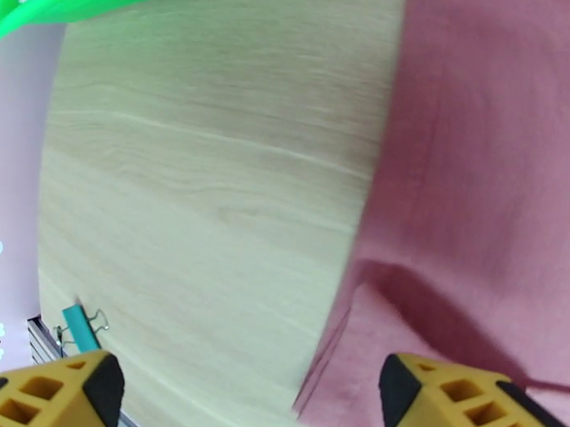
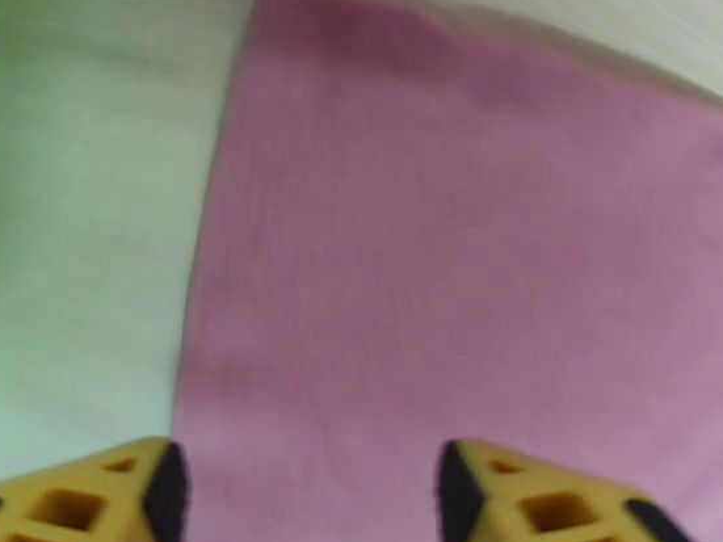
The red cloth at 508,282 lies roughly 4.2 in from the fingertips.
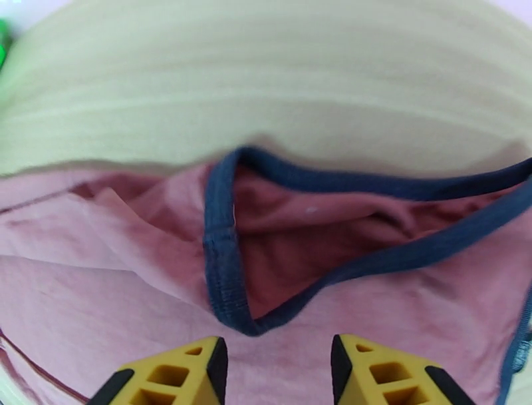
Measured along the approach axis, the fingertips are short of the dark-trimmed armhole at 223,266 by 2.4 in.
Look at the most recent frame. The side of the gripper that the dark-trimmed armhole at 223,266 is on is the left.
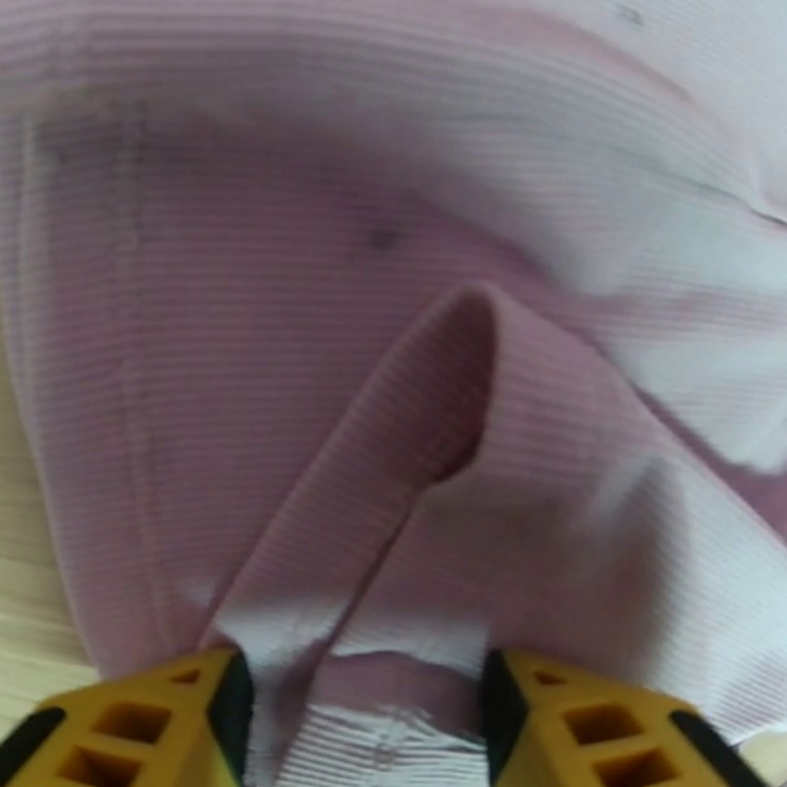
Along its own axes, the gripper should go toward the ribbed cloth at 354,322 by 0.1 in to the left and 2.4 in up.
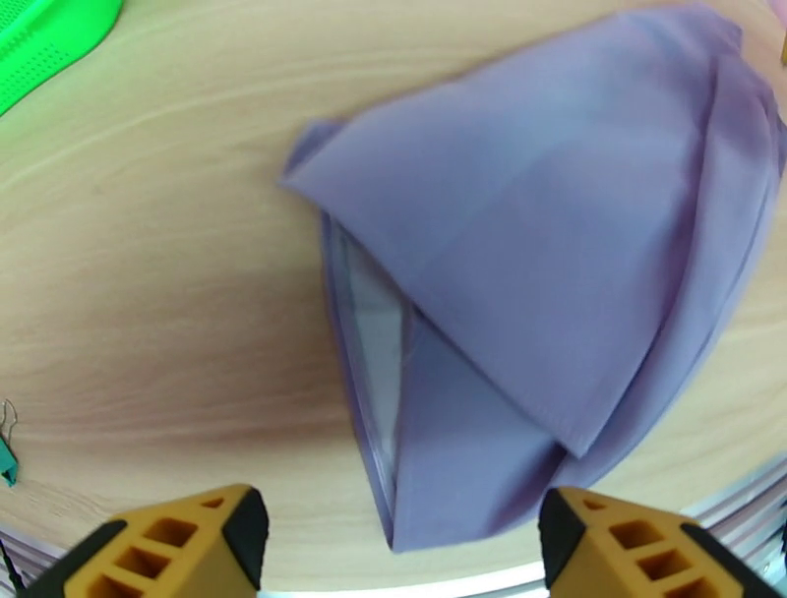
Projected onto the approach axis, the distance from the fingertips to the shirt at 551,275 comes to 4.4 in.
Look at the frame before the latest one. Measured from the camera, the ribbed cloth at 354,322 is 2.9 in away.
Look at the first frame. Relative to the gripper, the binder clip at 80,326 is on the left.
